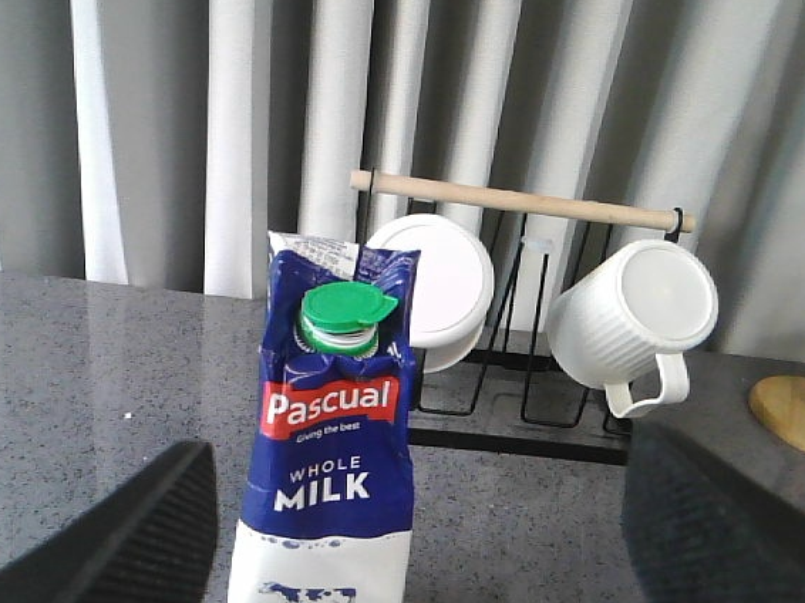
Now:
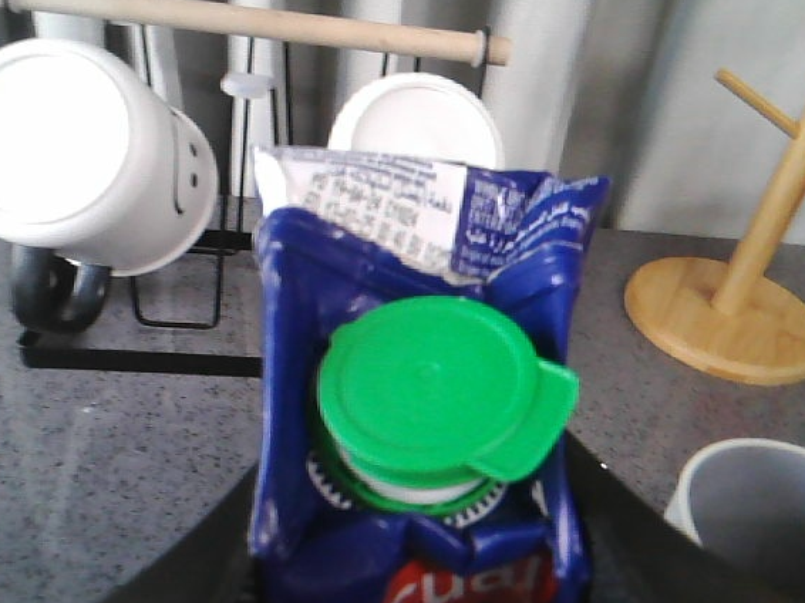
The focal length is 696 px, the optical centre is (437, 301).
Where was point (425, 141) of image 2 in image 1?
[666, 284]
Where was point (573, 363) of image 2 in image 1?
[729, 453]
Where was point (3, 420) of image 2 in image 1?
hidden
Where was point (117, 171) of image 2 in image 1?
[475, 300]
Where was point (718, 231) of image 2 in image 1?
out of view
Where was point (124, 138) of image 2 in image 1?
[479, 279]
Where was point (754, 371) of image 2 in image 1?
out of view
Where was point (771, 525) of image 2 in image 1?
out of view
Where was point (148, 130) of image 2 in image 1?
[489, 273]
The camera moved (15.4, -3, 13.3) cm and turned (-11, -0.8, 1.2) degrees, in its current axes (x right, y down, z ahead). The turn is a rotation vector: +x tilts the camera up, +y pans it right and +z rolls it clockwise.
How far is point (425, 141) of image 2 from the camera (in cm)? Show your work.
Same point in image 1: (666, 284)
Lens distortion: small
With the camera's turn undone = (666, 284) rotated by (11, 0.8, -1.2) degrees = (681, 142)
Shift in x = 681 - 425 = 256 px
Pixels from centre = 681 - 437 = 244 px
Depth = (focal length · move right - pixels from centre · move ahead) / shift = (696 · 15.4 - 244 · 13.3) / 256 = (10718.4 - 3245.2) / 256 = 7473.2 / 256 = 29.2 cm
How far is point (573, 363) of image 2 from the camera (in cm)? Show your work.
Same point in image 1: (729, 453)
Lens distortion: small
With the camera's turn undone = (729, 453) rotated by (11, 0.8, -1.2) degrees = (736, 311)
Shift in x = 736 - 573 = 163 px
Pixels from centre = 736 - 437 = 299 px
Depth = (focal length · move right - pixels from centre · move ahead) / shift = (696 · 15.4 - 299 · 13.3) / 163 = (10718.4 - 3976.7) / 163 = 6741.7 / 163 = 41.4 cm
